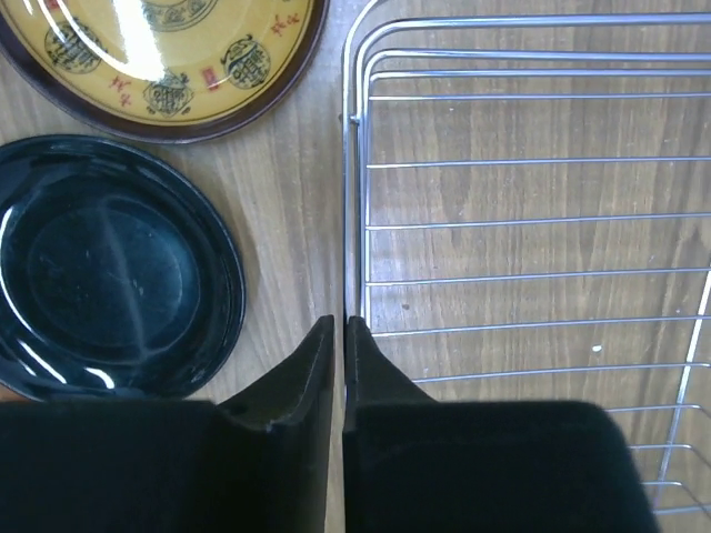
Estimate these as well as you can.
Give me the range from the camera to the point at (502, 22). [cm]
The point at (502, 22) sits about 21.7 cm away.
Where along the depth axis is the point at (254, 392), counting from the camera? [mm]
85 mm from the camera.
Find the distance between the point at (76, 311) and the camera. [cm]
Approximately 23.6 cm.
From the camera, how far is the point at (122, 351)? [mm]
Somewhere near 244 mm.
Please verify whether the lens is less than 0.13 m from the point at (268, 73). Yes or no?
No.
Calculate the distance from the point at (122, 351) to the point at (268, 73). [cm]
Somewhere around 17.0 cm.
